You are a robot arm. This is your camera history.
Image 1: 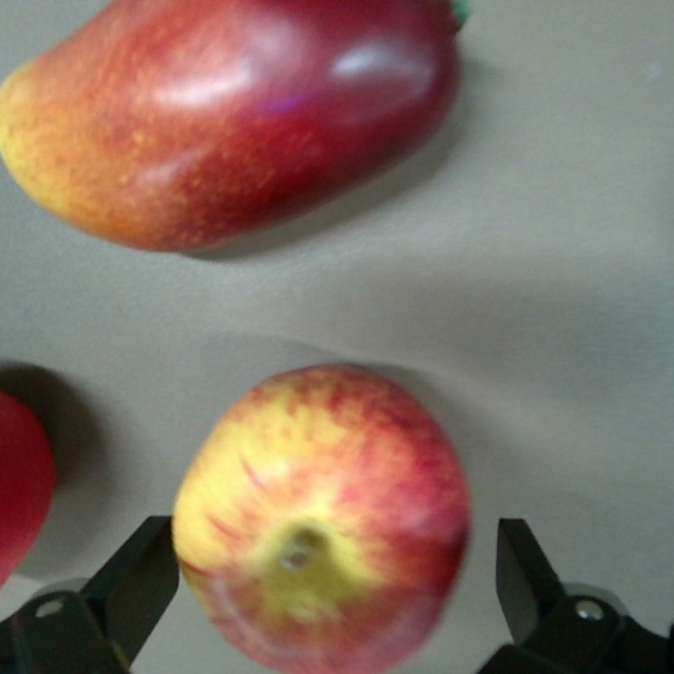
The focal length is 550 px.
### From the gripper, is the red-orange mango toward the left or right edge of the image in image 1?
Left

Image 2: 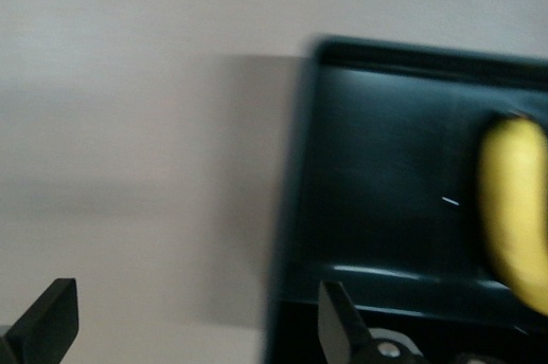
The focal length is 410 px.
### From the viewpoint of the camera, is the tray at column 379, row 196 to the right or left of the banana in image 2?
Left

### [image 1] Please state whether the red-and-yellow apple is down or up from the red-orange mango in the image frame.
Down

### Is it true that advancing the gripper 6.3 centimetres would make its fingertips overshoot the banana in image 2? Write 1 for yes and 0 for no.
0

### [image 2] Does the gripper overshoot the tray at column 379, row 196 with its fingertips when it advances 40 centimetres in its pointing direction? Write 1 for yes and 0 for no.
1

